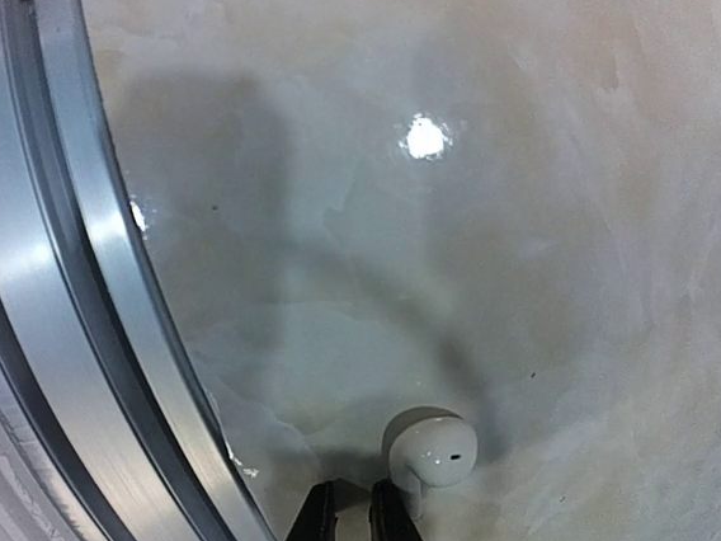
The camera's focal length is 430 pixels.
Distance of the loose white earbud at [434, 452] relative to the spot at [103, 201]? Roughly is fine. Write numbers in words.
three inches

Please report the distance between the lens and the loose white earbud at [434, 452]. Roughly is fine. Write numbers in words.
three inches

Quick one: depth of the spot at [140, 408]? Roughly is fine. Write numbers in words.
three inches

ok so the spot at [694, 315] and the spot at [5, 145], which one is further away from the camera in this shot
the spot at [694, 315]

